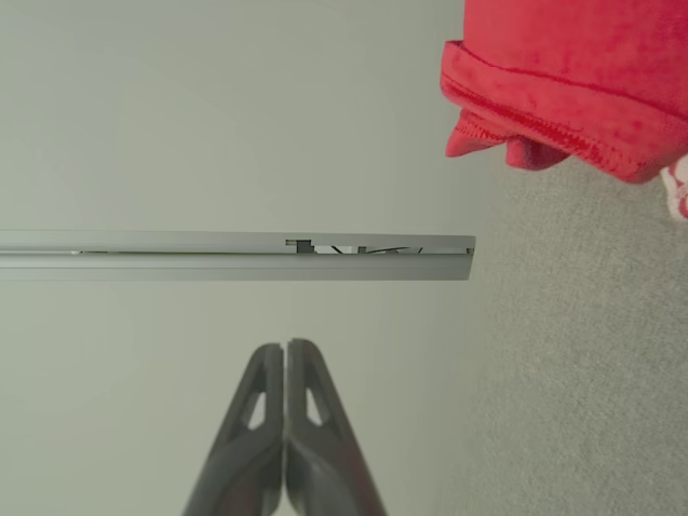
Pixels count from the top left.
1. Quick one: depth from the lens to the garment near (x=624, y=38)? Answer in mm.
147
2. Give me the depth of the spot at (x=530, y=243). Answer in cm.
31.7
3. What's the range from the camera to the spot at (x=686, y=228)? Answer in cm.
19.6
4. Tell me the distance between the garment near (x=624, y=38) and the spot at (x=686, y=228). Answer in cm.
8.1
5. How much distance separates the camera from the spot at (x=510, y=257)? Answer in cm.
34.5
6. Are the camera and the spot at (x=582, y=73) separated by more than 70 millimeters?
yes
